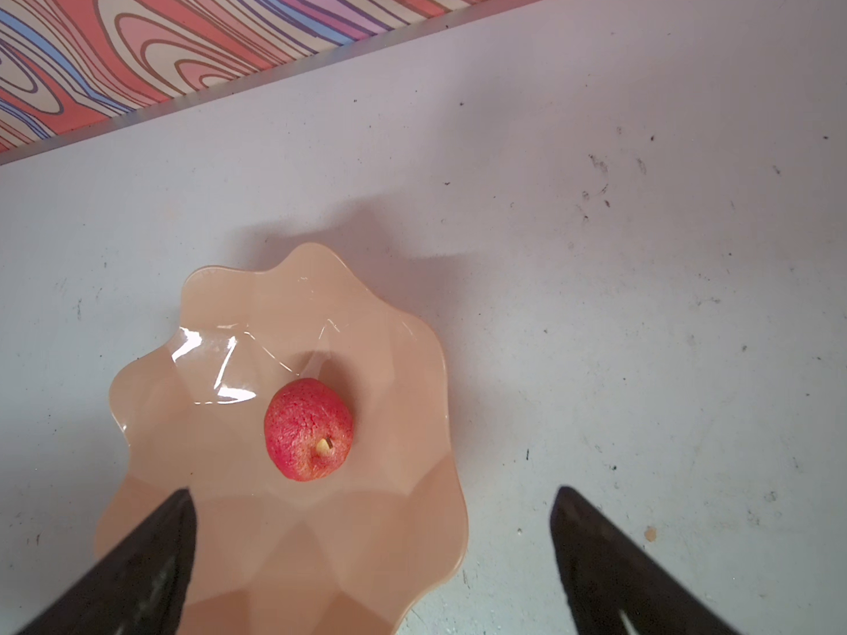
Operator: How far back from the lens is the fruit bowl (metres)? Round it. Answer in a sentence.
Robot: The z-distance from the camera to the fruit bowl is 0.26 meters.
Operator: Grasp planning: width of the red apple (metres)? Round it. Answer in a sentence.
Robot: A gripper closing on the red apple needs an opening of about 0.06 meters.
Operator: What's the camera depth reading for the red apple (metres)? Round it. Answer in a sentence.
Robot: Measured from the camera, the red apple is 0.25 meters away.
